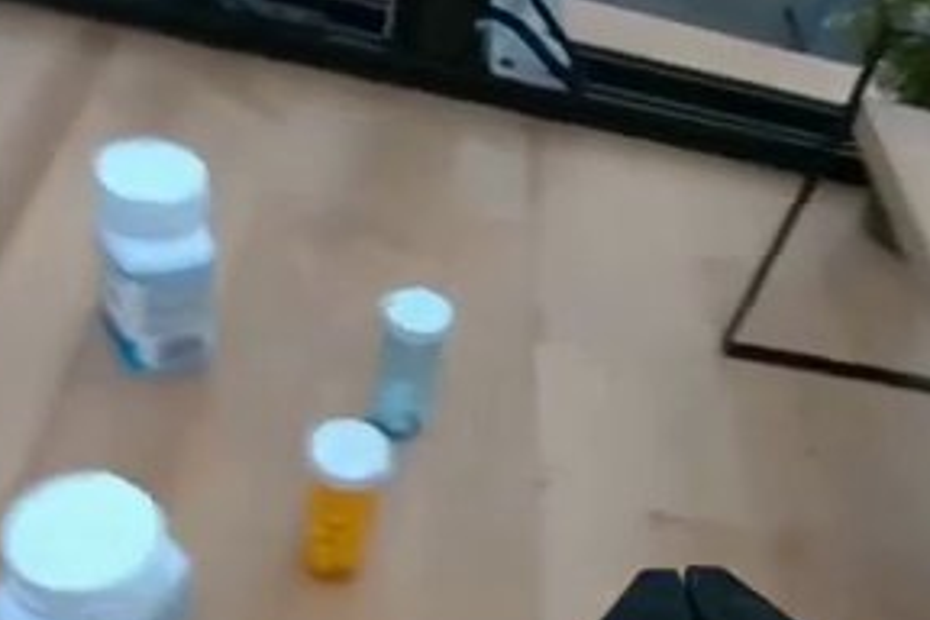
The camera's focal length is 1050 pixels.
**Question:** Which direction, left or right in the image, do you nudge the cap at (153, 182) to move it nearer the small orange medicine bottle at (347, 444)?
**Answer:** right

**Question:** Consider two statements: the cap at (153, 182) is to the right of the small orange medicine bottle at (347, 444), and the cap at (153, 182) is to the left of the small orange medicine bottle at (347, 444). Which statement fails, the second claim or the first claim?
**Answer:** the first claim

